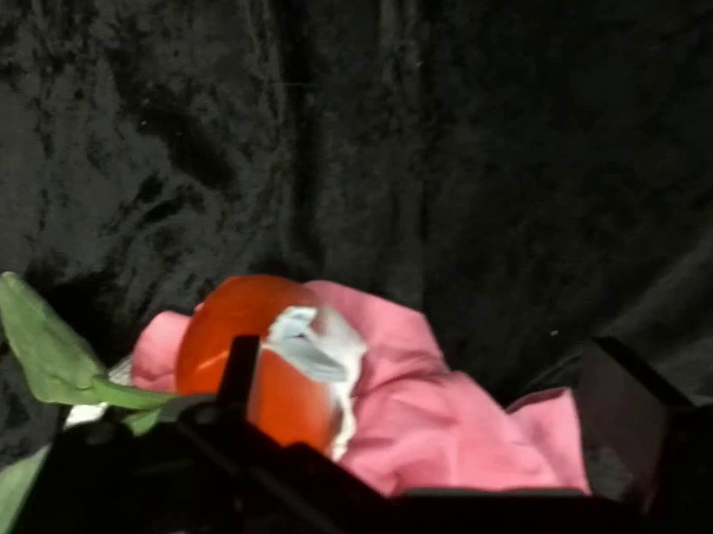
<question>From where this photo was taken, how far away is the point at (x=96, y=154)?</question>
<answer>I'd estimate 27.4 centimeters.</answer>
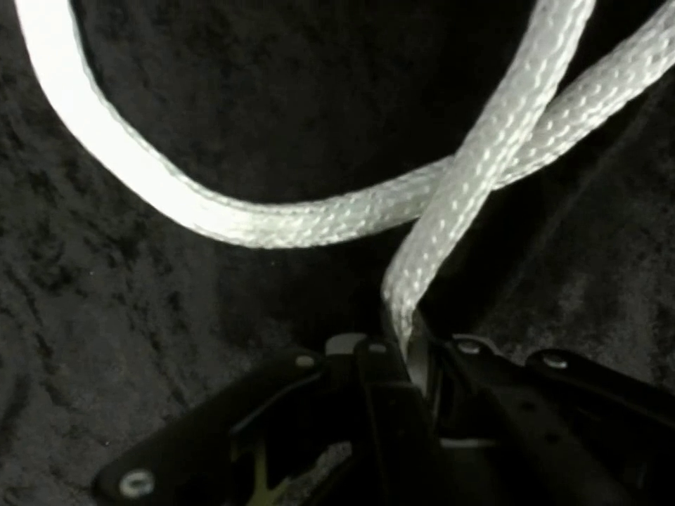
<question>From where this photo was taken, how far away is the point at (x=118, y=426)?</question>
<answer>I'd estimate 19.2 centimeters.</answer>
